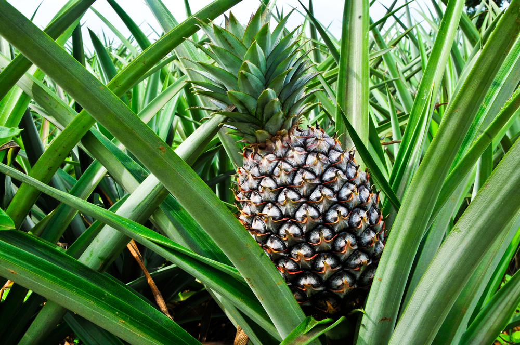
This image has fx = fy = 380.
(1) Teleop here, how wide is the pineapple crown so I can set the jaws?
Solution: 115 mm.
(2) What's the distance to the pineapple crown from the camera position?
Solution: 354 mm.
